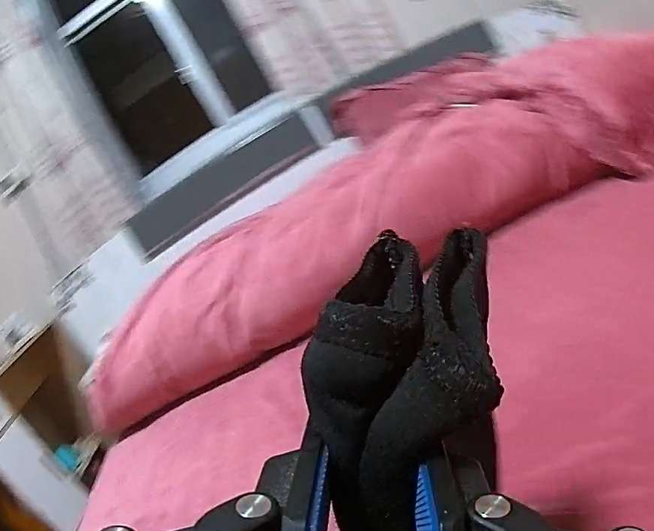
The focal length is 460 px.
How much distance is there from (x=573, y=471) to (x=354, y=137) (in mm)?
1756

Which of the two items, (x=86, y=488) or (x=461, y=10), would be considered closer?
(x=86, y=488)

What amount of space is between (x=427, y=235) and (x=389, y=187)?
112mm

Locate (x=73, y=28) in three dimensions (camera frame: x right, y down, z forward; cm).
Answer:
(-129.6, -120.1, 183.5)

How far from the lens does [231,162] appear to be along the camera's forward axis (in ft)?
6.343

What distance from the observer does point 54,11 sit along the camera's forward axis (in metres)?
1.786

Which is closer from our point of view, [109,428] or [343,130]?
[109,428]

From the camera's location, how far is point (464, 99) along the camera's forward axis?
1094mm

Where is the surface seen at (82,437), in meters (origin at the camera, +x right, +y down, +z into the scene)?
(-1.401, 0.929, 2.193)

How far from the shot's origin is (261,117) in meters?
2.059

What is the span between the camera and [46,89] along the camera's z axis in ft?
5.719

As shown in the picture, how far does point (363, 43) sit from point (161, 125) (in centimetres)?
102.8

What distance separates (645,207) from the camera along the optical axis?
573mm

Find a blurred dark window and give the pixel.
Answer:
(148, 72)

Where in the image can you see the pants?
(410, 357)

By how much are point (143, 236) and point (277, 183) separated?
0.649 metres

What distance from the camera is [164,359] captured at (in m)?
0.835

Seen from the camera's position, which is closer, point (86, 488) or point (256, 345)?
point (256, 345)

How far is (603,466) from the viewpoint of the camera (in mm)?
301
